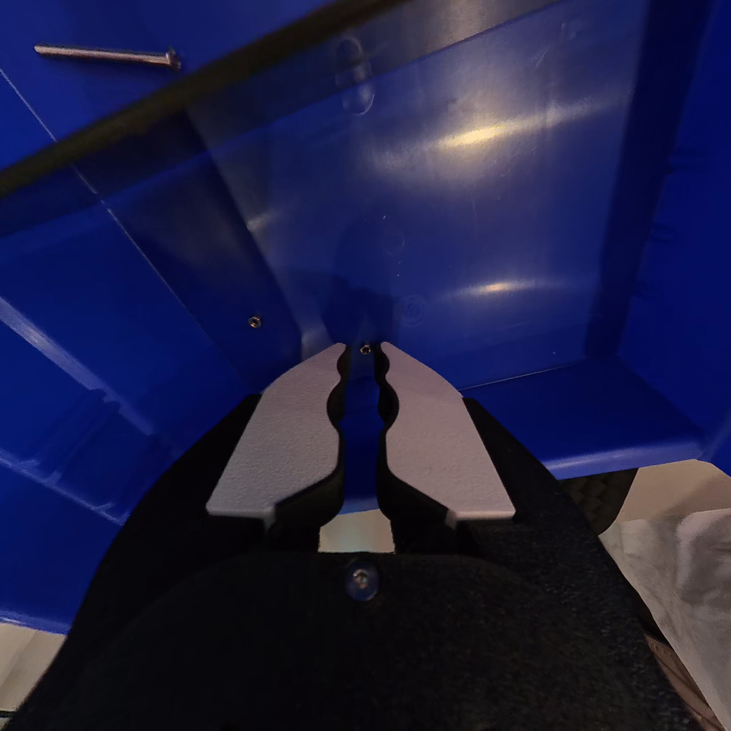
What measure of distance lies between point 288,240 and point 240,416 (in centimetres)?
6.7

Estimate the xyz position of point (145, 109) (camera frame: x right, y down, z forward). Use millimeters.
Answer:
(-52, -60, 72)

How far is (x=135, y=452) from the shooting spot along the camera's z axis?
0.100m

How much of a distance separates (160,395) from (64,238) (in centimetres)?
5.5

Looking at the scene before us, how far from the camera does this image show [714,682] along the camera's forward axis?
12.19 inches

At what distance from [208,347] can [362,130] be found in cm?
10.5

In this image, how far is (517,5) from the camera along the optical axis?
7.8 cm

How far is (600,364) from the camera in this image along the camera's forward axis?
148 millimetres

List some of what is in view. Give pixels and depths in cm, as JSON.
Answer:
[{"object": "dark divider wall", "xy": [158, 114], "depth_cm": 7.5}, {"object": "long thin steel screw", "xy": [107, 56], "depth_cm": 8.1}, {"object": "glossy blue plastic bin", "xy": [494, 198], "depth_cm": 10.6}, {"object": "tiny silver hex nut", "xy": [365, 349], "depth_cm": 14.5}]

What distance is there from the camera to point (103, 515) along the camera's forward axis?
3.49 inches

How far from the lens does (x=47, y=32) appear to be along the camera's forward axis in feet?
0.262

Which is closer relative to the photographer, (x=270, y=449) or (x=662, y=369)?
(x=270, y=449)

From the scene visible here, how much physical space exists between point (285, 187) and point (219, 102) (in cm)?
2.7

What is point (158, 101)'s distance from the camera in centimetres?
7.2

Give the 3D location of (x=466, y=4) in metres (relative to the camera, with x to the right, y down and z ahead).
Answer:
(0.026, -0.092, 0.078)

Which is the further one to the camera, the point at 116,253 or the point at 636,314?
the point at 636,314

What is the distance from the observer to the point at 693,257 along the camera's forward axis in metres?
0.100

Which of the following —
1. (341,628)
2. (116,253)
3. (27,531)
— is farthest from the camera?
(116,253)
